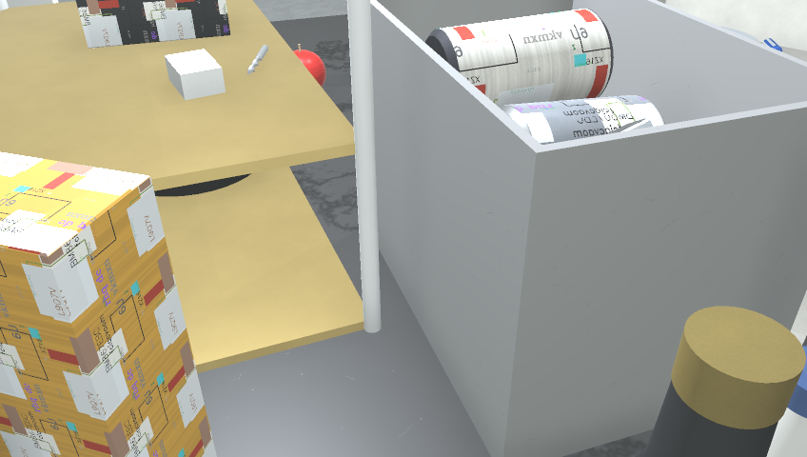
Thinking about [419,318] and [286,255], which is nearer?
[419,318]

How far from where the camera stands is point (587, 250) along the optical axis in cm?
34.4

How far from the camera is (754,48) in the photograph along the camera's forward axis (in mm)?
422

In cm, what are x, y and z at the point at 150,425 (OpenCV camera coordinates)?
(-11.7, 9.1, 31.9)

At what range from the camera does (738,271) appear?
0.393 meters

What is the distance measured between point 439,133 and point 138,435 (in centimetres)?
23.2

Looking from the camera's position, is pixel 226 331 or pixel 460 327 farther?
pixel 226 331

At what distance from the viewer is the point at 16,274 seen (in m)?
0.252

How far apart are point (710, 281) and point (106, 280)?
0.314 metres

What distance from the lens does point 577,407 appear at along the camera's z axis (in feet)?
1.349

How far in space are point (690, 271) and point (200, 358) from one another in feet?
1.098

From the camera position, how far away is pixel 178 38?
62.8cm

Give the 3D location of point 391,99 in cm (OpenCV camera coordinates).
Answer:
(-0.9, -9.4, 50.0)

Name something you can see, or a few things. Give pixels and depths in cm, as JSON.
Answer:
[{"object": "can", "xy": [531, 56], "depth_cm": 46.0}]

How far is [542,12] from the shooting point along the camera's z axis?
0.597 m

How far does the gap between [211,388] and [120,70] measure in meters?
0.272

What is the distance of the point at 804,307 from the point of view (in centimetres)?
176.7

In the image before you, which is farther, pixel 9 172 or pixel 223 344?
pixel 223 344
